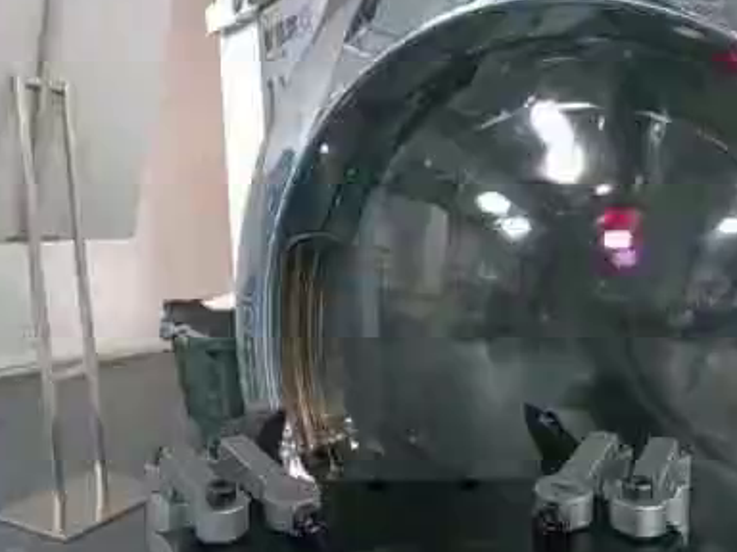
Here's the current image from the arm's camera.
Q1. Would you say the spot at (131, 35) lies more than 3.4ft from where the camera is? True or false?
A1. true

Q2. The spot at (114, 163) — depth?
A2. about 5.6ft

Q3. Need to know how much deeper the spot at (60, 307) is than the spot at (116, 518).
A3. about 5.8ft

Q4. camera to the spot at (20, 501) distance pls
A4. about 5.9ft

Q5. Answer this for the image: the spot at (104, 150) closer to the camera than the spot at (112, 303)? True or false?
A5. true

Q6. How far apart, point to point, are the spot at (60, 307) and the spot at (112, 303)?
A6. about 0.9ft

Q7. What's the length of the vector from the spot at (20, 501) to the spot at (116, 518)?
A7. about 1.2ft

